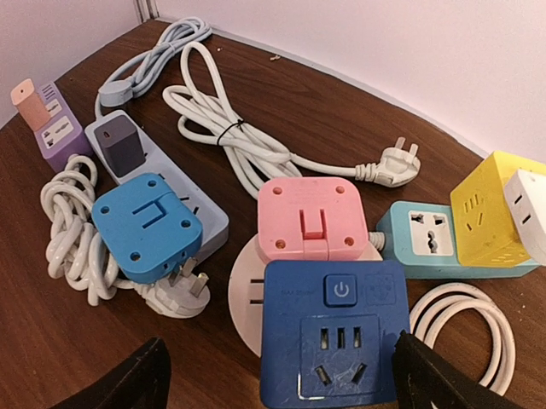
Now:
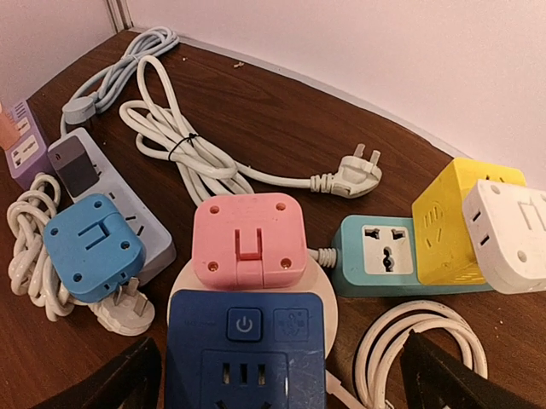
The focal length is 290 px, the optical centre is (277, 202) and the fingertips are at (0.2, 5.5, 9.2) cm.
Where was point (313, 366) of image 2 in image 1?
[402, 327]
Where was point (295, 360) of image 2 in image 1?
[386, 322]
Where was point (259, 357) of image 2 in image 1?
[354, 320]
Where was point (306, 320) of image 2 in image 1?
[393, 285]
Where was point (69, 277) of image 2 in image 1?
[126, 256]
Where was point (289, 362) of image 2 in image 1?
[381, 324]
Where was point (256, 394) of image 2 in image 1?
[353, 356]
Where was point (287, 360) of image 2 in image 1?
[379, 322]
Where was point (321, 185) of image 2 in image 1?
[366, 174]
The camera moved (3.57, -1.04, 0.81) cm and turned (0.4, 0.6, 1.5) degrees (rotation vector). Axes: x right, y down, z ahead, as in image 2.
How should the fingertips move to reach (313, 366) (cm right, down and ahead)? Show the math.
Match in image 1: (402, 327)
Lens distortion: too large to triangulate
Depth by eye ~ 9.2 cm
Right of the camera ~ 1.3 cm
Down from the camera ~ 5.9 cm
From the fingertips = (right, down, depth) - fingertips = (1.3, 5.9, 9.2) - (0.2, 5.5, 9.2) = (1.1, 0.4, 0.0) cm
Is that point where the fingertips would close? yes
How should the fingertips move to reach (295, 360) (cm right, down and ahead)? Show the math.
Match in image 1: (386, 322)
Lens distortion: too large to triangulate
Depth by eye ~ 9.3 cm
Right of the camera ~ 0.7 cm
Down from the camera ~ 5.6 cm
From the fingertips = (right, down, depth) - fingertips = (0.7, 5.6, 9.3) - (0.2, 5.5, 9.2) = (0.5, 0.1, 0.1) cm
Is that point where the fingertips would close? yes
